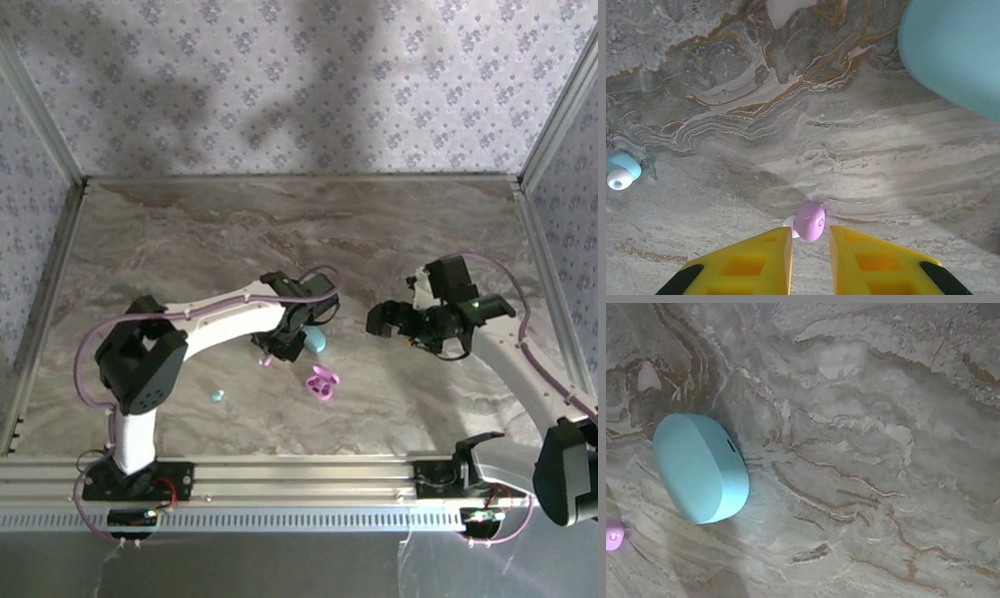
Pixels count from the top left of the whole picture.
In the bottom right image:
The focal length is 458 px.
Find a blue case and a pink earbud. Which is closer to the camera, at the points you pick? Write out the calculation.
Blue case: pixel (699, 468), depth: about 22.3 cm
Pink earbud: pixel (611, 535), depth: about 29.6 cm
Depths: 22.3 < 29.6
Closer: blue case
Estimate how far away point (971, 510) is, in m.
0.182
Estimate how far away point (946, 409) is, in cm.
18.1
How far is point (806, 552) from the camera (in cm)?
22.8
